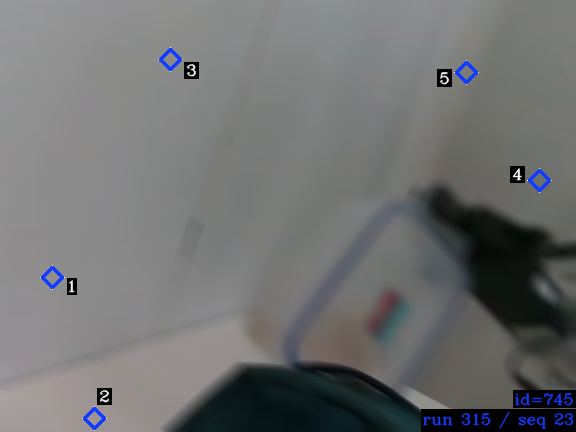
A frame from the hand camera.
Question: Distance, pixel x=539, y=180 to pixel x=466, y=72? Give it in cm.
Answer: 29.9

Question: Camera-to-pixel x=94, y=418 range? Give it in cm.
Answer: 50.5

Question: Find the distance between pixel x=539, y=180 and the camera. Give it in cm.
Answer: 143.7

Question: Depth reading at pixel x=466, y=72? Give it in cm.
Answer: 140.3

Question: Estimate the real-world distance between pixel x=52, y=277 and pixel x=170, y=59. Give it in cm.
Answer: 19.8

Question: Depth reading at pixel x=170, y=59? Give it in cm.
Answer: 51.0

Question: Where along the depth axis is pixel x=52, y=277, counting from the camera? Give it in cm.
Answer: 49.4

